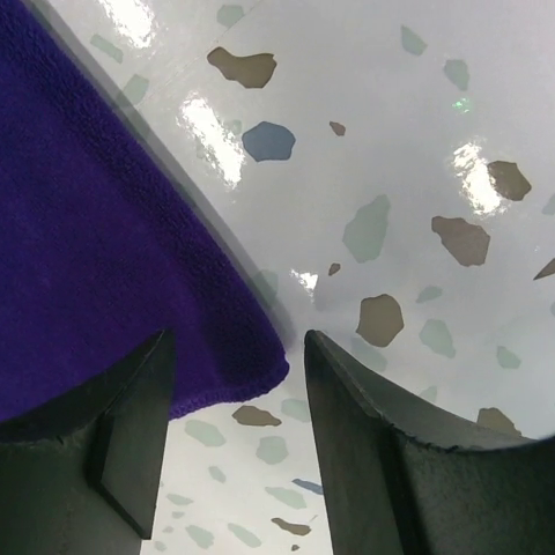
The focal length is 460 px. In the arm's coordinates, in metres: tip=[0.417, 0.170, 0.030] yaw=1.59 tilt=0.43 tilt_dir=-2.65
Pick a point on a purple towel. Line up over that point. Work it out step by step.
Purple towel: pixel (31, 245)
Where the gripper would land: (246, 318)
Offset right in the picture: about -0.082 m
Offset up in the picture: about 0.020 m
Picture right, in the arm's axes = (cos(yaw), sin(yaw)) = (cos(1.59), sin(1.59)) = (-0.019, 1.000)
Picture up, in the arm's axes = (-sin(yaw), cos(yaw)) = (-1.000, -0.019)
Move = offset right * picture right + offset up * picture up = -0.082 * (-0.019, 1.000) + 0.020 * (-1.000, -0.019) = (-0.018, -0.082) m
Target = tip + move = (0.417, 0.170) + (-0.018, -0.082) = (0.399, 0.088) m
Distance to move = sqrt((-0.018)^2 + (-0.082)^2) = 0.084 m
Already lined up (within 0.02 m)? 0.084 >= 0.02, so no
